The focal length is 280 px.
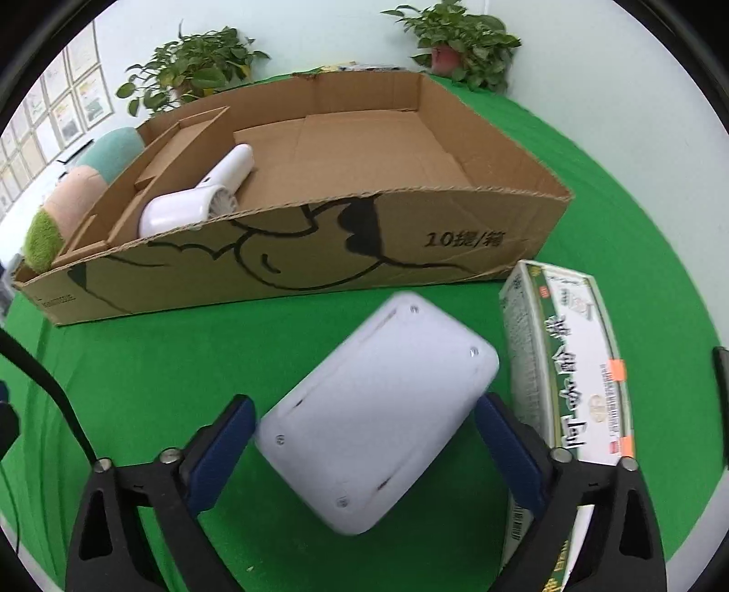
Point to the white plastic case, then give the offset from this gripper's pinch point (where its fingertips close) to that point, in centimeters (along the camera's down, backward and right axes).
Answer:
(378,414), offset (0.1, 2.9, 0.4)

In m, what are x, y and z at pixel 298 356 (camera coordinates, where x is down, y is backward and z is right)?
(0.022, -0.140, -0.034)

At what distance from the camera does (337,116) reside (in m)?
0.32

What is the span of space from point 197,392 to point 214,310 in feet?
0.17

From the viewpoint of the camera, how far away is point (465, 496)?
0.10m

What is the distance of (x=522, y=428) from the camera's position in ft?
0.25

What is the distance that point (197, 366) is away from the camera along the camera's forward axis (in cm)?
13.4

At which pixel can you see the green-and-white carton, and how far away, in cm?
(574,359), 10.1 cm

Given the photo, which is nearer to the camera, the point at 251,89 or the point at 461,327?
the point at 461,327

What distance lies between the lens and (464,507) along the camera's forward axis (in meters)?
0.10

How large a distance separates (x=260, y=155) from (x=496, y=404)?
12.51 inches

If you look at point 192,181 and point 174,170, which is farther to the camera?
point 192,181

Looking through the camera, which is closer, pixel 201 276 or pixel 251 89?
pixel 201 276

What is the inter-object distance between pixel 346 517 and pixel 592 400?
0.11 m

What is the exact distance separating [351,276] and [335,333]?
0.103 ft

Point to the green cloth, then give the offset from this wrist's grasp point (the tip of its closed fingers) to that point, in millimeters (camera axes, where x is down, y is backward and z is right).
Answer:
(137, 359), offset (-7, -4, -148)

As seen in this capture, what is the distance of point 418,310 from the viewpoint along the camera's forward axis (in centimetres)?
12.5

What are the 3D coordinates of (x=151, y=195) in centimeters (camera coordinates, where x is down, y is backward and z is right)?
(-7.8, -13.1, -14.0)

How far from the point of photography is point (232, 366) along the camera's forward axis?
135 millimetres

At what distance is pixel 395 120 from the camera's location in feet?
1.01
